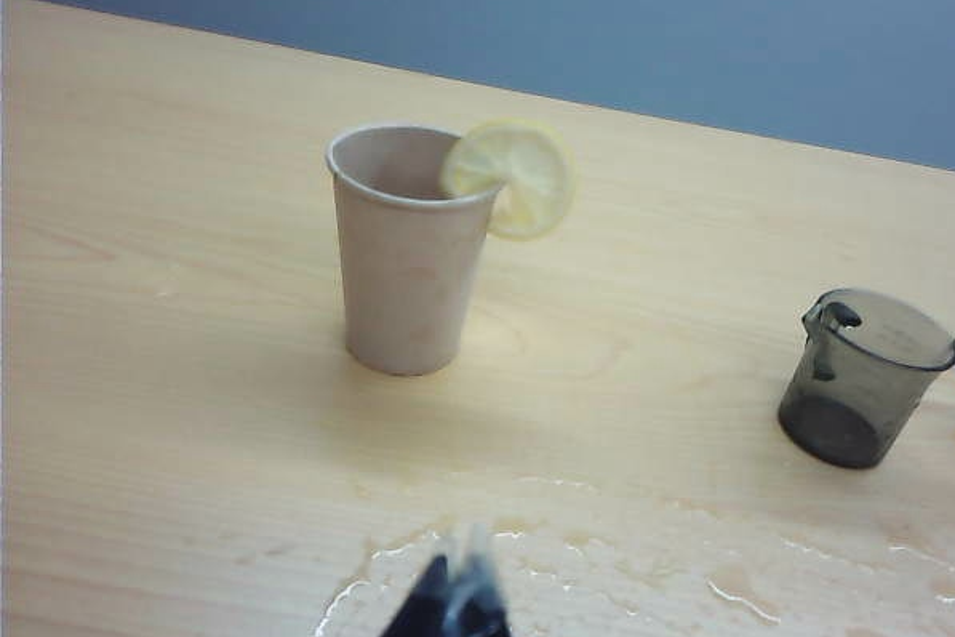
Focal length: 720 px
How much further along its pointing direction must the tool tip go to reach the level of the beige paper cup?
The beige paper cup: 19.1 cm.

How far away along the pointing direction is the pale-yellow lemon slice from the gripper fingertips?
About 21.2 cm.

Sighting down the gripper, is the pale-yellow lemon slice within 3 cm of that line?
yes

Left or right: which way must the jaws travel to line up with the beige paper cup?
Left, as far as I can tell.

